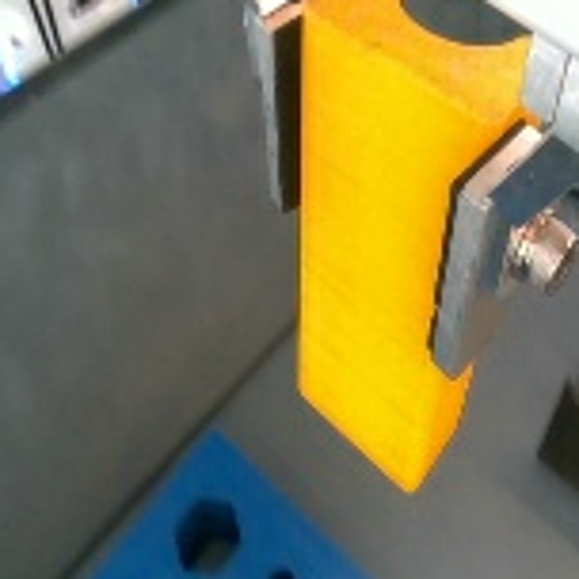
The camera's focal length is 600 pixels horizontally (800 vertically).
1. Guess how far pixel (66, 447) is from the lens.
42.1 cm
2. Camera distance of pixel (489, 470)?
44.0 cm
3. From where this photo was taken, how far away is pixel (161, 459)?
45.4 cm
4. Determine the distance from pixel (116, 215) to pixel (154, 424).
11.8 cm
